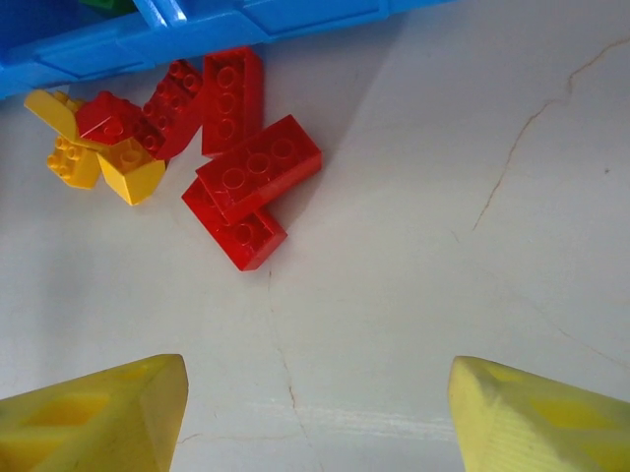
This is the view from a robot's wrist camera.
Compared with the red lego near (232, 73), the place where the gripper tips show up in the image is lower.
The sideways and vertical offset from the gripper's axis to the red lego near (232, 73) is 5.2 centimeters left and 5.6 centimeters up.
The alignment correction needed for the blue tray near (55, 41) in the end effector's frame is 16.5 centimeters left and 7.3 centimeters up.
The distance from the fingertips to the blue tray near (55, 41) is 26.9 centimeters.
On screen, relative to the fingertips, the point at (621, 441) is lower.
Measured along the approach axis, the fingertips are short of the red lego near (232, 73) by 18.4 centimeters.
